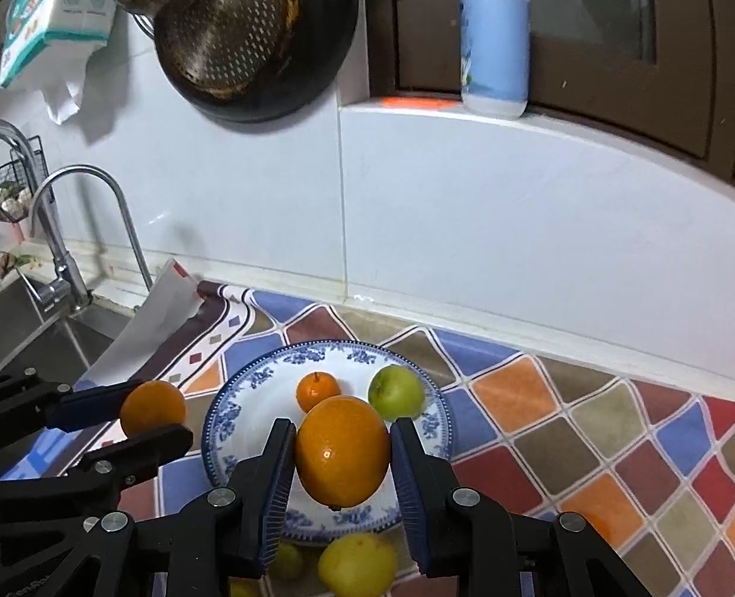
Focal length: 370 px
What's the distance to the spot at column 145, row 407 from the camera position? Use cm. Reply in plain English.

I'd estimate 14.0 cm.

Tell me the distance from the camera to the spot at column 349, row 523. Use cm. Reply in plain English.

The spot at column 349, row 523 sits about 22.5 cm away.

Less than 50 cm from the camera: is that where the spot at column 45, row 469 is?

yes

